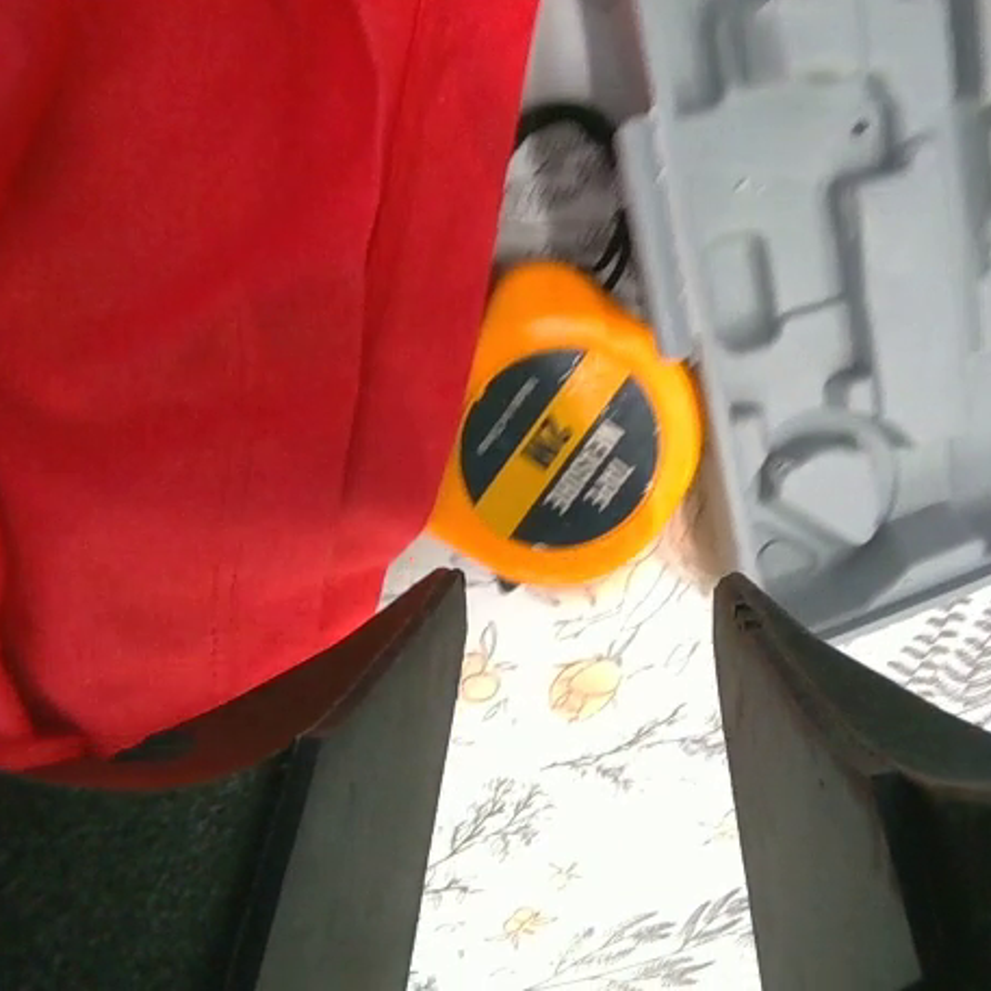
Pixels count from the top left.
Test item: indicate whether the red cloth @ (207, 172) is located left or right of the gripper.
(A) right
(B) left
B
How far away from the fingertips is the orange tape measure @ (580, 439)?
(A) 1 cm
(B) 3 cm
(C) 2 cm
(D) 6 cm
B
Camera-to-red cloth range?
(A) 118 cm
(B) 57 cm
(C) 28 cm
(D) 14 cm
D
